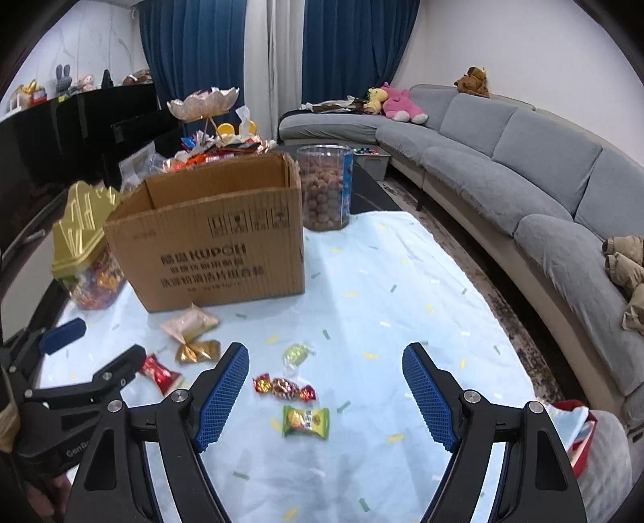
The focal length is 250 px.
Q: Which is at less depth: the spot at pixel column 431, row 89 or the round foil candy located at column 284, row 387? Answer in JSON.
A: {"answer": "round foil candy located at column 284, row 387"}
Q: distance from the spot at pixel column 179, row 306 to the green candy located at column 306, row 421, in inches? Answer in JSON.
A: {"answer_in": 8.8}
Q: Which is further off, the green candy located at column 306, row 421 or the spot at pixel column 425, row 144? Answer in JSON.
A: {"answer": "spot at pixel column 425, row 144"}
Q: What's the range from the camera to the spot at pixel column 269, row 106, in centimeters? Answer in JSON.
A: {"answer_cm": 200.7}
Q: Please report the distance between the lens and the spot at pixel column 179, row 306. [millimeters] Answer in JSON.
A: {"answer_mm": 291}
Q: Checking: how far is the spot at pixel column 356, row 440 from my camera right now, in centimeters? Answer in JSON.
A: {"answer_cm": 19.0}
